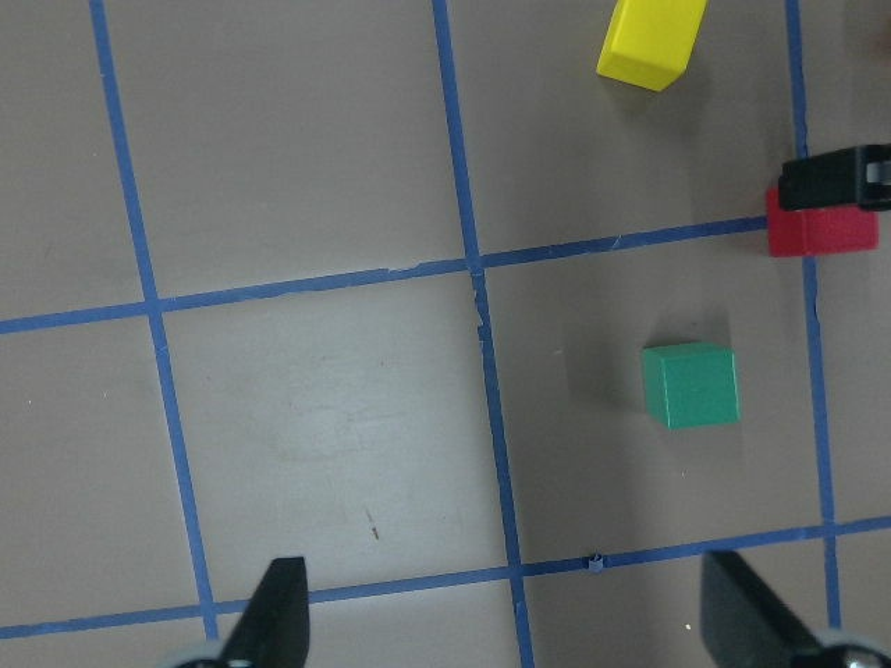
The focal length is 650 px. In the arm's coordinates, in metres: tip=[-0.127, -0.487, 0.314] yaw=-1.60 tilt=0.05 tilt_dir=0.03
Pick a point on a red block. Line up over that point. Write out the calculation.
Red block: at (802, 233)
Going straight down, the gripper lands at: (471, 385)
Offset right in the picture ≈ 0.216 m
Offset up in the picture ≈ 0.104 m
Picture right, in the arm's axes = (cos(yaw), sin(yaw)) = (cos(-1.60), sin(-1.60)) = (-0.029, -1.000)
Picture up, in the arm's axes = (-sin(yaw), cos(yaw)) = (1.000, -0.029)
Move = offset right × picture right + offset up × picture up = 0.216 × (-0.029, -1.000) + 0.104 × (1.000, -0.029) = (0.098, -0.219) m
Goal = tip + move = (-0.127, -0.487) + (0.098, -0.219) = (-0.029, -0.706) m
Distance to move = √(0.098² + (-0.219)²) = 0.240 m
Lined up already (within 0.02 m)? 0.240 ≥ 0.02, so no
